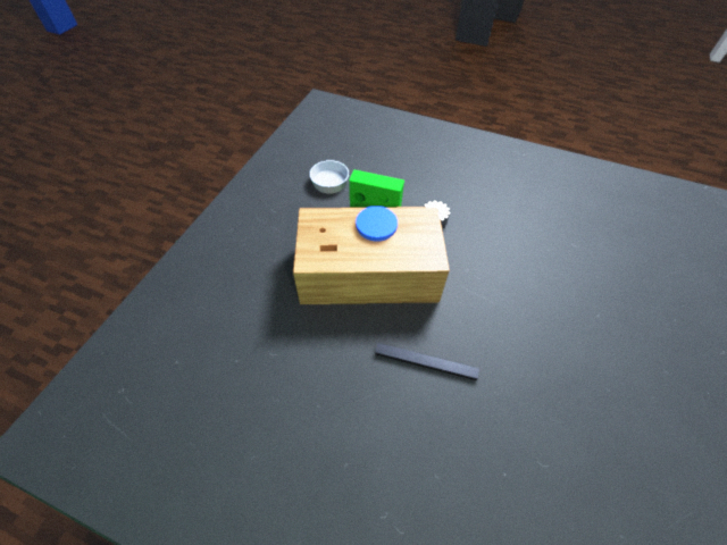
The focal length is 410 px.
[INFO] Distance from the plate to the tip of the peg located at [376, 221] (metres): 0.007
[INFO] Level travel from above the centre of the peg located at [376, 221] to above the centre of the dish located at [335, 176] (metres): 0.149
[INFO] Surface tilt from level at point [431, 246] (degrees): 0
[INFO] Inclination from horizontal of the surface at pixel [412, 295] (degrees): 90
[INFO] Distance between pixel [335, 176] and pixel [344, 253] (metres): 0.194
